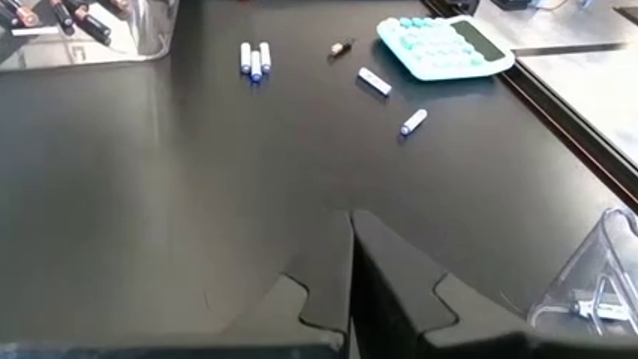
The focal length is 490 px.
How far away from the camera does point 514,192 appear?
1.546 ft

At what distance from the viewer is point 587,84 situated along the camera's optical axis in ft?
8.772

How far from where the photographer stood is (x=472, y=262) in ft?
1.300

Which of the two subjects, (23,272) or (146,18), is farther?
(146,18)

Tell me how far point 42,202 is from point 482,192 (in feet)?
1.204

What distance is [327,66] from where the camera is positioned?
53.9cm

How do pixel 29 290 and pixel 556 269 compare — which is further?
pixel 556 269

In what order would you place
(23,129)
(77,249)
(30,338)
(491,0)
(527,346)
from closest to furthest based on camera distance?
(527,346) → (30,338) → (77,249) → (23,129) → (491,0)

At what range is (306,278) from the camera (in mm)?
71

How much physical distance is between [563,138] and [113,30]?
48.9cm

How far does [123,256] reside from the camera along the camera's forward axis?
32.4 cm

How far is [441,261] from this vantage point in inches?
15.32

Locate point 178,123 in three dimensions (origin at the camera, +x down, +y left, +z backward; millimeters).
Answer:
(-49, 123, -422)

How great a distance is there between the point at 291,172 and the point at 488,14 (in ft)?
9.820

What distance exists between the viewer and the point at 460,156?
1.603 feet

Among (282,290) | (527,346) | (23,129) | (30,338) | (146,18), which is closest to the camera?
(527,346)

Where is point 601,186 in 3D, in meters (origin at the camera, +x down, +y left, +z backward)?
(0.006, -0.293, -0.512)

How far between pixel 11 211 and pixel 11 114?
0.101 meters

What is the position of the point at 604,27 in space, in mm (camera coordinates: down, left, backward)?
(-1038, -1943, -3300)

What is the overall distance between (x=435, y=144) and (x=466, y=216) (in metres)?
0.092

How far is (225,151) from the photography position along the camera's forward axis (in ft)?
1.351

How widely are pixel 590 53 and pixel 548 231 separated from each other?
9.972ft

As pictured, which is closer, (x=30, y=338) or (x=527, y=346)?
(x=527, y=346)
